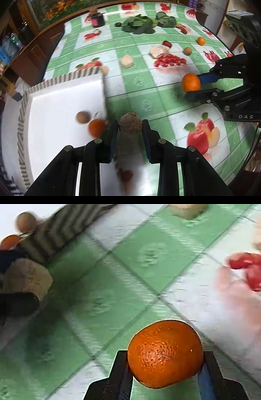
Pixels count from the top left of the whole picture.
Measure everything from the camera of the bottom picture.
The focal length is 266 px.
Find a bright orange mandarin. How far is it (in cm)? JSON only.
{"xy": [165, 359], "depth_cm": 10.3}
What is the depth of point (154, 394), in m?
0.152
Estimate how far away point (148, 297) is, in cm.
18.3
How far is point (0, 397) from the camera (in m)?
0.163
